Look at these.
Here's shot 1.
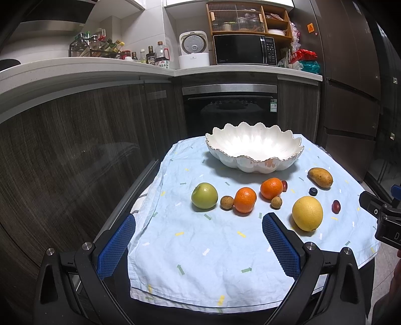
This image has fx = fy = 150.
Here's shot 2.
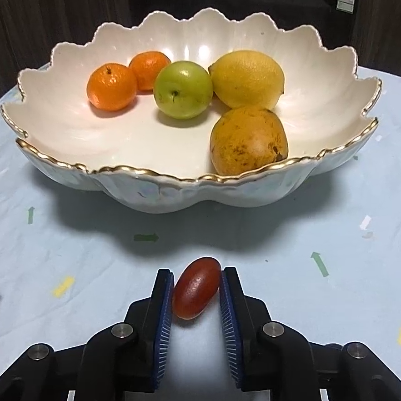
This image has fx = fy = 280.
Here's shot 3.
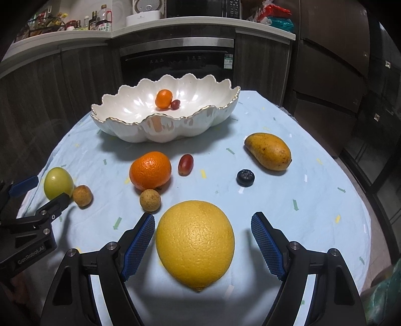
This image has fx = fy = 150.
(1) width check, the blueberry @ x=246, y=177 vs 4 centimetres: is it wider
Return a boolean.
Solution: False
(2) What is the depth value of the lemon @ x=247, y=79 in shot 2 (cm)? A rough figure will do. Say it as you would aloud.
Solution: Nineteen centimetres
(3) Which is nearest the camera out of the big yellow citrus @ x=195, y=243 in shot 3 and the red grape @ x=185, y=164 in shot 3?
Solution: The big yellow citrus
